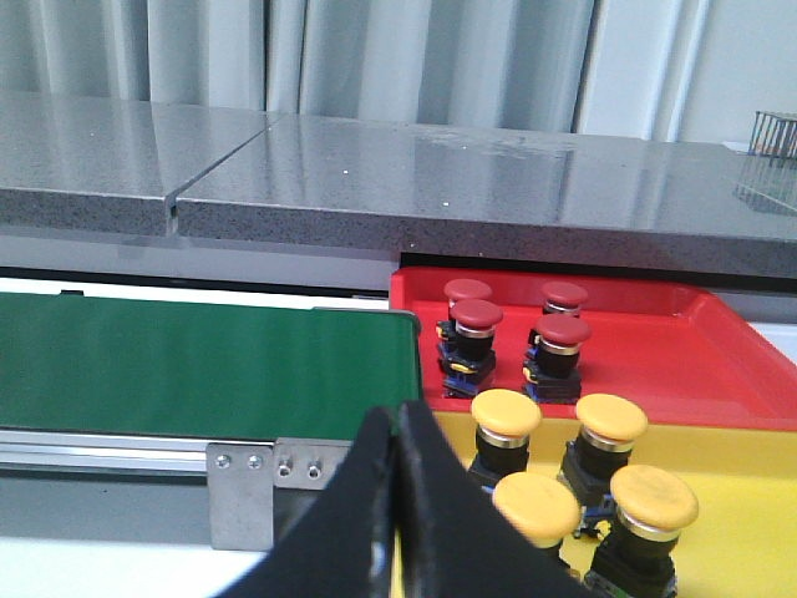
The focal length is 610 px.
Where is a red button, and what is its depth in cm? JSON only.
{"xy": [563, 293], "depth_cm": 47.9}
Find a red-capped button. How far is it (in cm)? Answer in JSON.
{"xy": [561, 329], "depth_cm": 42.2}
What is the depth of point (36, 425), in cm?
30.5
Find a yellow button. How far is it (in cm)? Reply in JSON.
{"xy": [504, 411], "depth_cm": 32.8}
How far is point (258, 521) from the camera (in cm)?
32.1
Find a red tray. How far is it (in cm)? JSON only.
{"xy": [668, 348], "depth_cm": 56.7}
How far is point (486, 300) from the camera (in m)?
0.457
